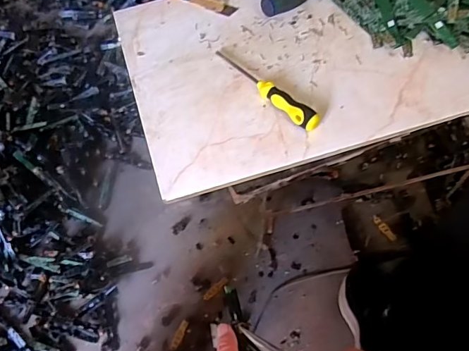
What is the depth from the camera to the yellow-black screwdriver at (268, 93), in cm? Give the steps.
Edges: (216, 54), (320, 121)
Real size parallel to the image plane ≈ 14.5 cm
Size in the image = √((320 − 216)² + (121 − 54)²) = 124 px
Focal length ≈ 430 px
Distance from the camera = focal length × real size / size in the image = 430 × 14.5 / 124 = 50.3 cm
